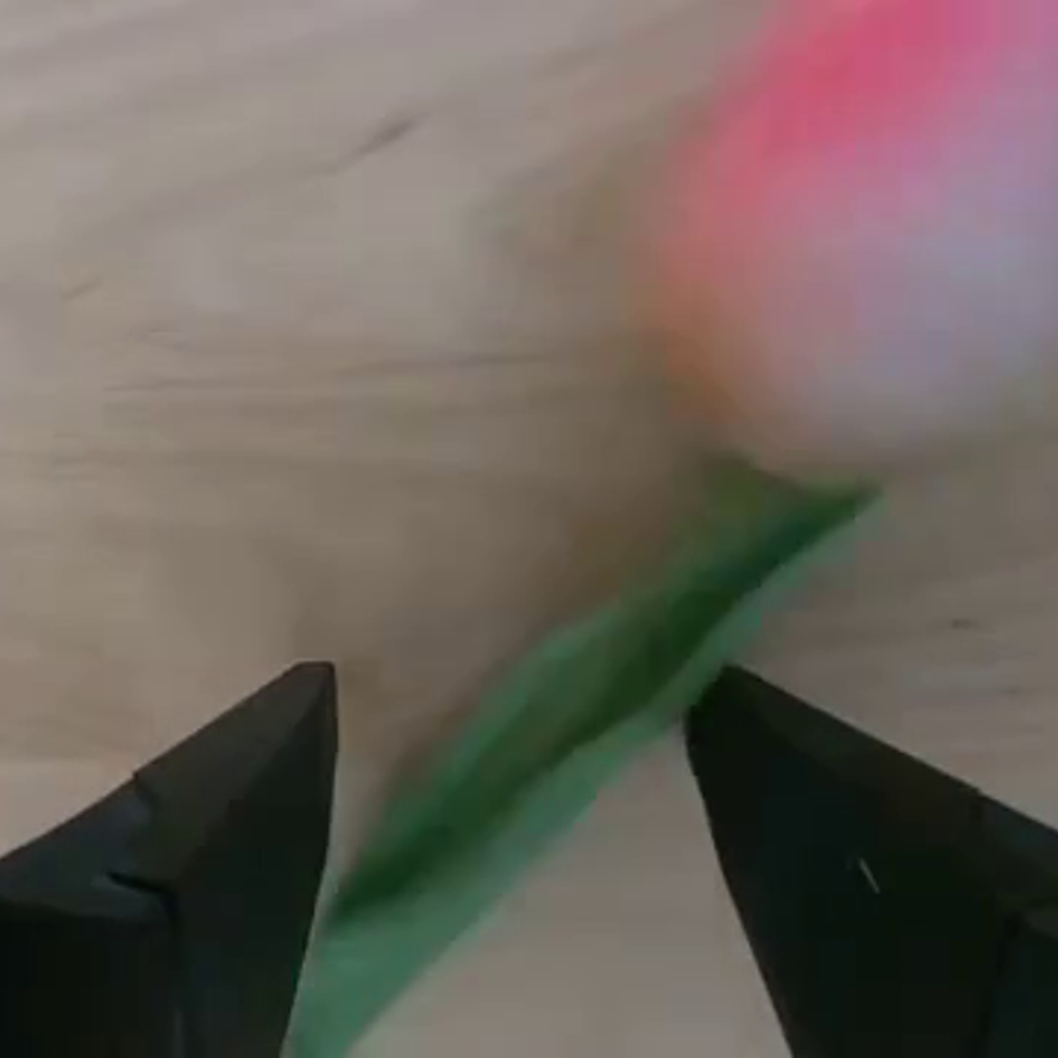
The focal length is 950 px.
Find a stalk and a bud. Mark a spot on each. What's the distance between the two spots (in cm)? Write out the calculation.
Stalk: at (586, 706), depth ≈ 9.5 cm
Bud: at (933, 207), depth ≈ 7.7 cm
Offset in the image plane ≈ 5.1 cm
Depth offset = 9.5 - 7.7 = 1.8 cm
Straight-line distance = √(offset in the image plane² + depth offset²) = √(5.1² + 1.8²) = 5.4 cm
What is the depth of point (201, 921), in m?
0.061
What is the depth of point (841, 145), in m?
0.077
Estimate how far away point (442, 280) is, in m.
0.086
